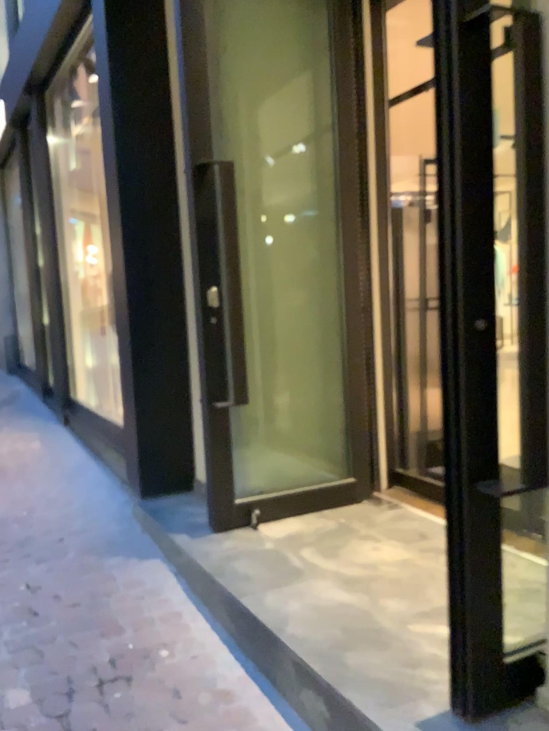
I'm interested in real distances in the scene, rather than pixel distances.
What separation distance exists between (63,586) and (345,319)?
1.70 m

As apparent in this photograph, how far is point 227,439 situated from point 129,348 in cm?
78

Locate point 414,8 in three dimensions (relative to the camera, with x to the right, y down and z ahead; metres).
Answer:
(0.66, -1.68, 3.30)

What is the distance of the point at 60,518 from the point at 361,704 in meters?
2.19

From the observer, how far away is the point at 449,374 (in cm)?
159

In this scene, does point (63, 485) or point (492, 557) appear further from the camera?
point (63, 485)

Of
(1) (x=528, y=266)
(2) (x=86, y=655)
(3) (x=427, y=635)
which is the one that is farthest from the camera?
(2) (x=86, y=655)

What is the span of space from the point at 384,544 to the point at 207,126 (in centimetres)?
187

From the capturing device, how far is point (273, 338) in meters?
3.22

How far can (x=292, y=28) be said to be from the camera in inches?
123

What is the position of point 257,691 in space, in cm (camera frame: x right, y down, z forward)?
(-5, 96, 209)

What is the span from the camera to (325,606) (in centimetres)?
223

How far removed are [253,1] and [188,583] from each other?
8.12ft

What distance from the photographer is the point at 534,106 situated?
58.2 inches

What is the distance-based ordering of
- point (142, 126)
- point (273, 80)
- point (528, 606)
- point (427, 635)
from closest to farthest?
point (528, 606) < point (427, 635) < point (273, 80) < point (142, 126)

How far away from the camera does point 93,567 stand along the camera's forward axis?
295 centimetres

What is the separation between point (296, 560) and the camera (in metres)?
2.62

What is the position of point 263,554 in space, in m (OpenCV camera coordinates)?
(-0.04, 0.72, 2.70)

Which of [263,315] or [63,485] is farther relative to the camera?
[63,485]

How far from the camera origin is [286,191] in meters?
3.21

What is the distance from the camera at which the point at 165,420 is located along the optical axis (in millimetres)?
3580

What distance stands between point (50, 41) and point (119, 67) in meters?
1.21

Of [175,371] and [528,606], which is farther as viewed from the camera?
[175,371]
